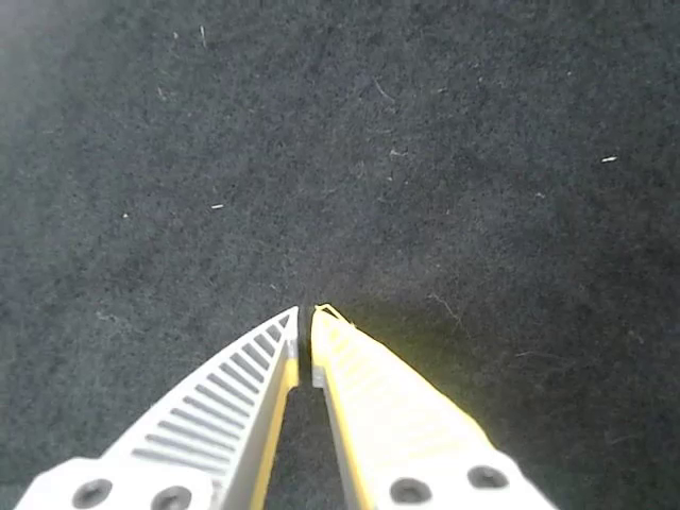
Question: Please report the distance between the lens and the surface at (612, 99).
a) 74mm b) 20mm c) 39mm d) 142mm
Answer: d) 142mm

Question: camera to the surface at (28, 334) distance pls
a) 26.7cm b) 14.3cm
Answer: b) 14.3cm

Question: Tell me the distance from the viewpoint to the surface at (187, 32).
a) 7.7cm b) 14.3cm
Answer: b) 14.3cm

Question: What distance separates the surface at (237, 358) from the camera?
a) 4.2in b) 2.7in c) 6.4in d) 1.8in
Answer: a) 4.2in

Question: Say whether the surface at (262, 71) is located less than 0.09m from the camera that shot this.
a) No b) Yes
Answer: a) No

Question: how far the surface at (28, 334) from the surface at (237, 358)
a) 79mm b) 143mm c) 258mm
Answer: a) 79mm

